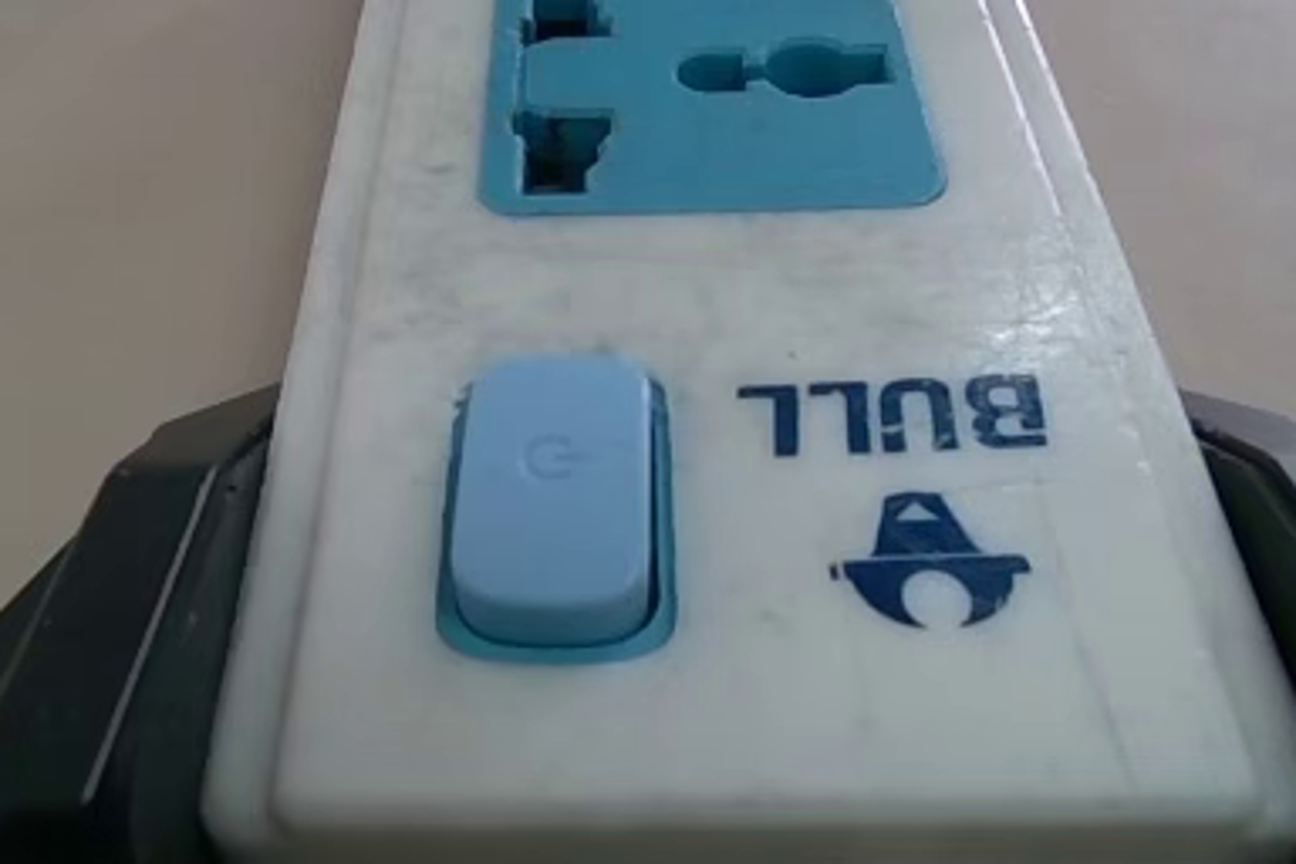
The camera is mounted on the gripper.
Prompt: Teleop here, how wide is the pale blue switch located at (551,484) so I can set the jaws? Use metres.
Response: 0.011 metres

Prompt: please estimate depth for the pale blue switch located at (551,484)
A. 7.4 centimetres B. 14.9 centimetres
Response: A.

